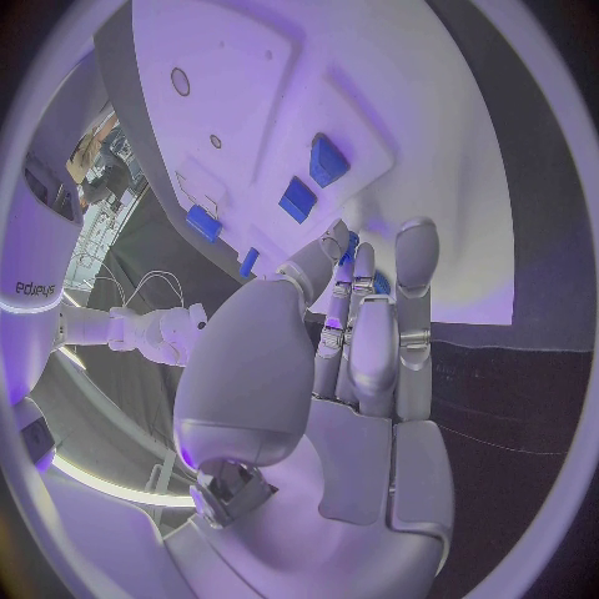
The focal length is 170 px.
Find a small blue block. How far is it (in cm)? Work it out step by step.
Pixel: (327, 162)
Endpoints: (312, 149), (338, 178)
Apparent size = √((338 − 312)² + (178 − 149)²) = 39 px
True size ≈ 1.9 cm
Distance from the camera = focal length × true size / apparent size = 170 × 1.9 / 39 = 8.3 cm
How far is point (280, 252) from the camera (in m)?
0.238
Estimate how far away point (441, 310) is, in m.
0.146
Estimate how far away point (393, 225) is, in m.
0.109
